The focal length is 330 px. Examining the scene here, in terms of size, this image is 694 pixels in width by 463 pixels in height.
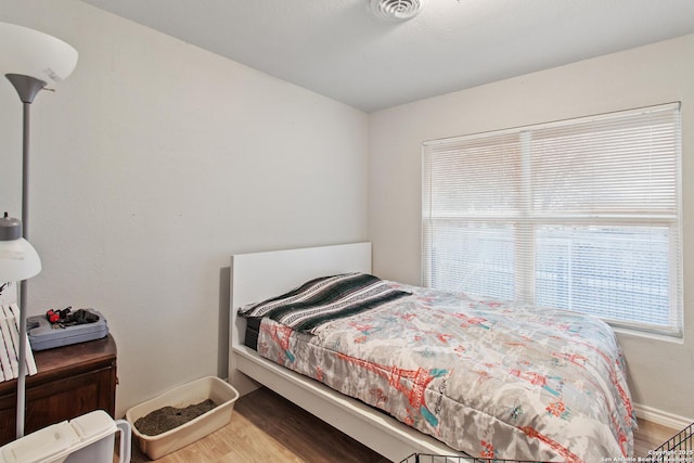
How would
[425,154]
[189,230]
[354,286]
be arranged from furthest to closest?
[425,154] > [354,286] > [189,230]

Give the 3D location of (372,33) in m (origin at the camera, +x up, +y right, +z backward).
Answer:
(1.20, 0.15, -2.00)

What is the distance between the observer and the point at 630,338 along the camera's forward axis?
86.8 inches

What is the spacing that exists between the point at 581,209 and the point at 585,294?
0.61 m

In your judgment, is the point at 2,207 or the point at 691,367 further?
the point at 691,367

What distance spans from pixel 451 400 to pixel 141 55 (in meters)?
2.43

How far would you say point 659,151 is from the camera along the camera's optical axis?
2123mm

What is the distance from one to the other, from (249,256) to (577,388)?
1.94 metres

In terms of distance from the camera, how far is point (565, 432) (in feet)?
3.48

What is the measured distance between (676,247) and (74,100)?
3.60 meters

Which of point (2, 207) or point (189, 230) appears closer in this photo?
point (2, 207)

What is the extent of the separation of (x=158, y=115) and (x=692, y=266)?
134 inches

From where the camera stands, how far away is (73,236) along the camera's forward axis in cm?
173

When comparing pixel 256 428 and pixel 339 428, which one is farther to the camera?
pixel 256 428

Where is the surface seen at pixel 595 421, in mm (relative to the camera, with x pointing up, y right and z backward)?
(-634, 832, -1106)

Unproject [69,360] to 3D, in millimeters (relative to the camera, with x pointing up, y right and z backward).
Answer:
(-524, -1125, -1345)

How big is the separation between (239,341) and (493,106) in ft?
8.82

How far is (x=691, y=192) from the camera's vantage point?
6.64 feet

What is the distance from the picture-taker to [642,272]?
2191 mm

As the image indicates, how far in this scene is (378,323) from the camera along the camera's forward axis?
196 centimetres

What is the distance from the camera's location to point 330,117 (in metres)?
3.13

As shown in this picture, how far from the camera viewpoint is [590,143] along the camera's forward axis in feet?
7.70

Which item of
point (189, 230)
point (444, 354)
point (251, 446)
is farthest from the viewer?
point (189, 230)
